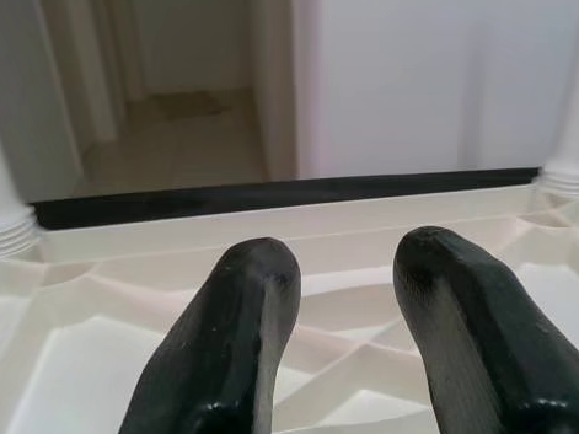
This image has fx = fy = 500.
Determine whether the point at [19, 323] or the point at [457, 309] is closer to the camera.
The point at [457, 309]
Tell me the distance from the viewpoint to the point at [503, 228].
38.2 centimetres
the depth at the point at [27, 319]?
30.0 centimetres
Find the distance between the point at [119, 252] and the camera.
38.3 centimetres
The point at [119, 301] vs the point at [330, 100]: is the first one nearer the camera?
Yes
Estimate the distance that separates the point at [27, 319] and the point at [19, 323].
0.8 centimetres
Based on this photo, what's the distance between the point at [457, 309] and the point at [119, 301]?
28.5 centimetres
